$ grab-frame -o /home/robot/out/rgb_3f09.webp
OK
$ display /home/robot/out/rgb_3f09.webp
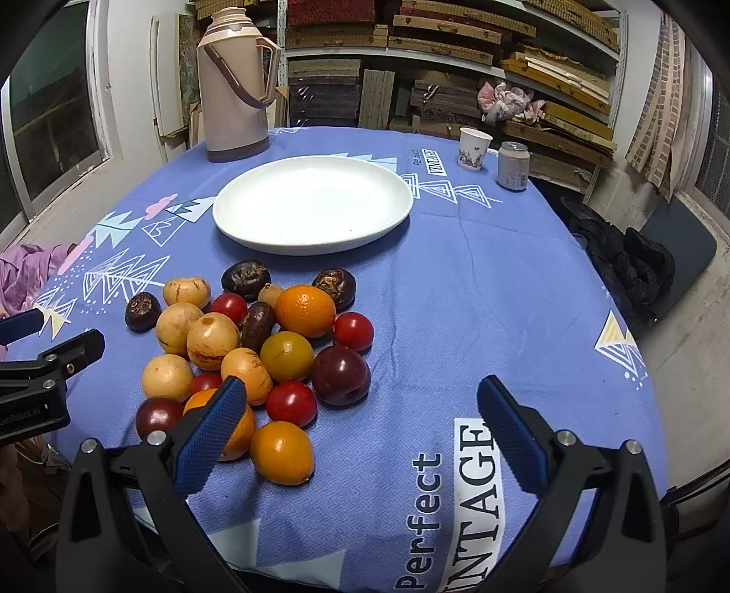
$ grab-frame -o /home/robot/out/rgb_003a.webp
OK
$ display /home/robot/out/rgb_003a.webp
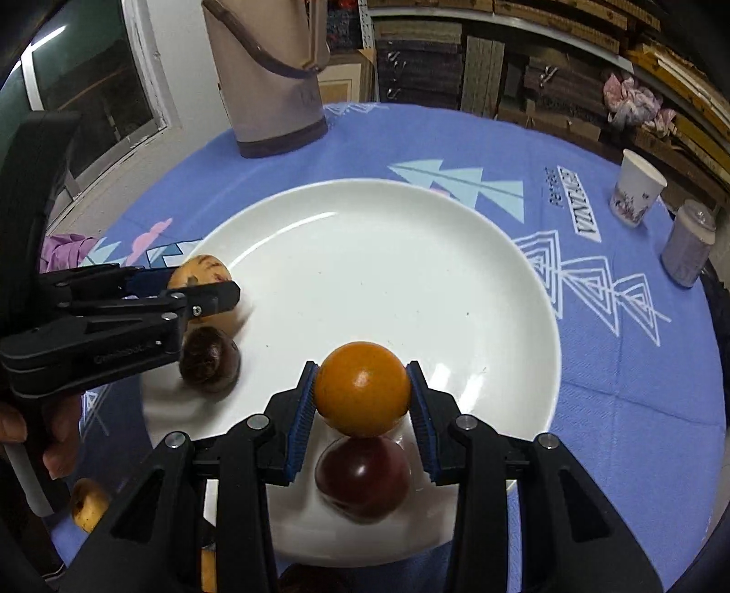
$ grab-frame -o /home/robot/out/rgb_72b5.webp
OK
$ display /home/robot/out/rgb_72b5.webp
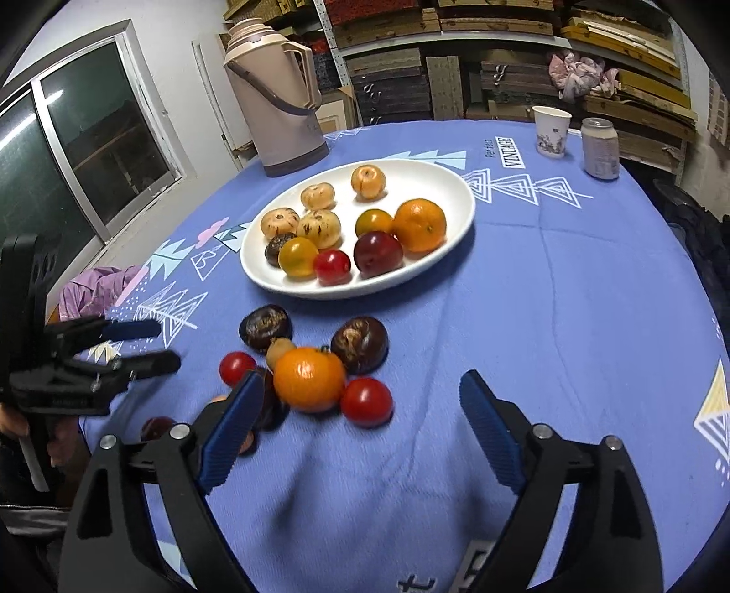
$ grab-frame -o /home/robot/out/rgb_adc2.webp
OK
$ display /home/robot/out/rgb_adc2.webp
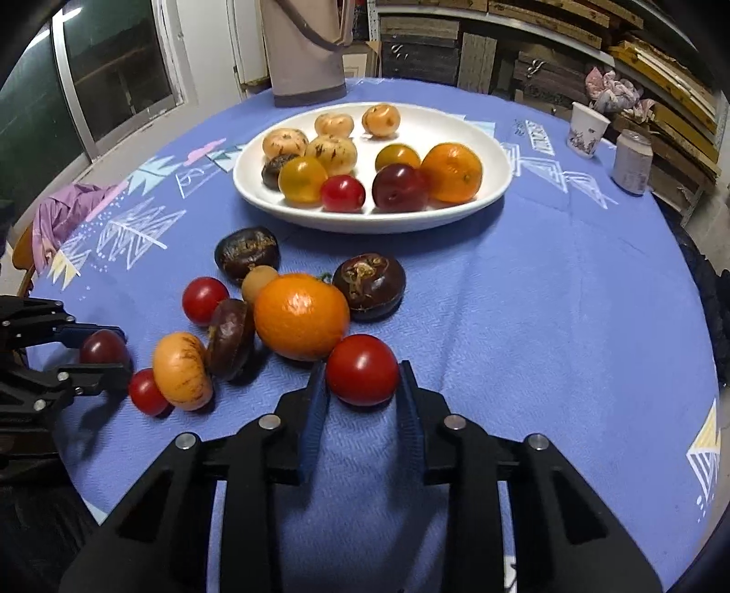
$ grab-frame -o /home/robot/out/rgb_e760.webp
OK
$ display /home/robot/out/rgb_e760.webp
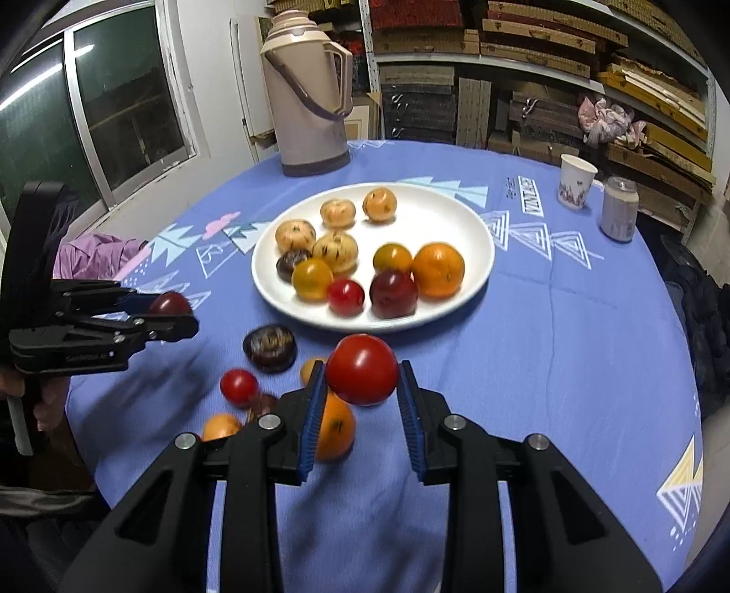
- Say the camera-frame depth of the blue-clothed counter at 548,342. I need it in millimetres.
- approx. 207 mm
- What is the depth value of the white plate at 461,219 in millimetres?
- approx. 312 mm
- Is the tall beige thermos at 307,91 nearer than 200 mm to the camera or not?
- no
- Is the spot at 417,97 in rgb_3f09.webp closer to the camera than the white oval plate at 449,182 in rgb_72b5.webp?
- no
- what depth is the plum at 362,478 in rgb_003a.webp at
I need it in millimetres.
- approx. 89 mm
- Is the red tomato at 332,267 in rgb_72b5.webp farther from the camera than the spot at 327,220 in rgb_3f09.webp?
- no
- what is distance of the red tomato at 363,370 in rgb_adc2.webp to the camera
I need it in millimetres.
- approx. 106 mm
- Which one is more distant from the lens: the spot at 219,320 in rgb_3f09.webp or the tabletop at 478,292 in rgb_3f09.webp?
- the tabletop at 478,292 in rgb_3f09.webp
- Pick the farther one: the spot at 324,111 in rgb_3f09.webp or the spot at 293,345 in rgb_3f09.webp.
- the spot at 324,111 in rgb_3f09.webp
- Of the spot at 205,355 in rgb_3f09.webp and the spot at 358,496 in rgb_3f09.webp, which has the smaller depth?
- the spot at 358,496 in rgb_3f09.webp
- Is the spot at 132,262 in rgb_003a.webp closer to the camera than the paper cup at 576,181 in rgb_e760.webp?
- yes
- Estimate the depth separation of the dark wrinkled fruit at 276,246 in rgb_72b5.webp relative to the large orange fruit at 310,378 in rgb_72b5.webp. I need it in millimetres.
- approx. 122 mm
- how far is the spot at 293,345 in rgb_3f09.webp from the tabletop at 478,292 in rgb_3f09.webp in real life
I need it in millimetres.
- approx. 191 mm
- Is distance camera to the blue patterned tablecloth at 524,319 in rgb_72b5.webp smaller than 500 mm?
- yes
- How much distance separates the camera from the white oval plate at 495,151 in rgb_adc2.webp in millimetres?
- approx. 221 mm
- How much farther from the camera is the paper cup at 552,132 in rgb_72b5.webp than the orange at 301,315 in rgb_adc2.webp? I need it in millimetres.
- 203 mm
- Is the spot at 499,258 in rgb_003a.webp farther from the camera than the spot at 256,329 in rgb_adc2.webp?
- yes
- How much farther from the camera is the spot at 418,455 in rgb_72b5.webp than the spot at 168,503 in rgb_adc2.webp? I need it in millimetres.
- 102 mm
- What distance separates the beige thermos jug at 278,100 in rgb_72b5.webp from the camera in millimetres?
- approx. 414 mm
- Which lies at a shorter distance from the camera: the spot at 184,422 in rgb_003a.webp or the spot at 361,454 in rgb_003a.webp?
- the spot at 361,454 in rgb_003a.webp
